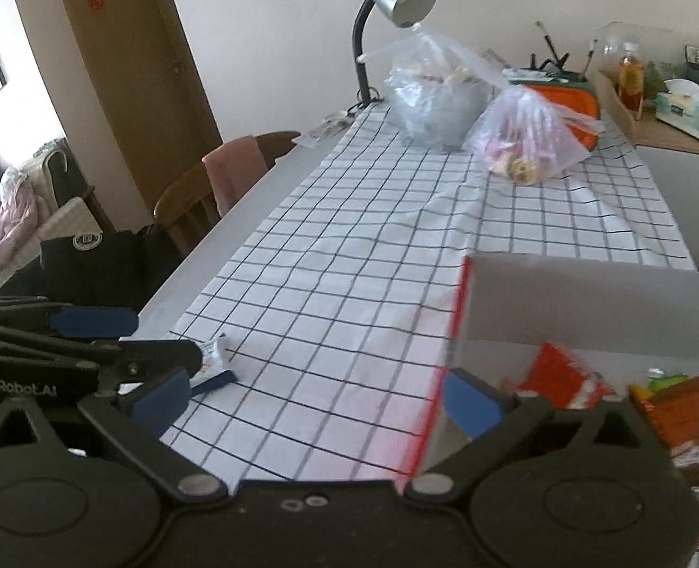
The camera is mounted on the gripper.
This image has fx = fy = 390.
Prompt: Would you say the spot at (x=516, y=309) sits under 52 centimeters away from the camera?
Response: Yep.

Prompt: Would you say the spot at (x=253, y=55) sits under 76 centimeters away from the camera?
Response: Nope.

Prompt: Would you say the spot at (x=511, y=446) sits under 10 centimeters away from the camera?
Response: Yep.

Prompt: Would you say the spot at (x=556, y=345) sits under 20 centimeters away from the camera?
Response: Nope.

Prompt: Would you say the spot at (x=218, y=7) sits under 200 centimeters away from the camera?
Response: Yep.

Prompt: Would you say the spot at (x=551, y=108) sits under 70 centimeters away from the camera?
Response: Yep.

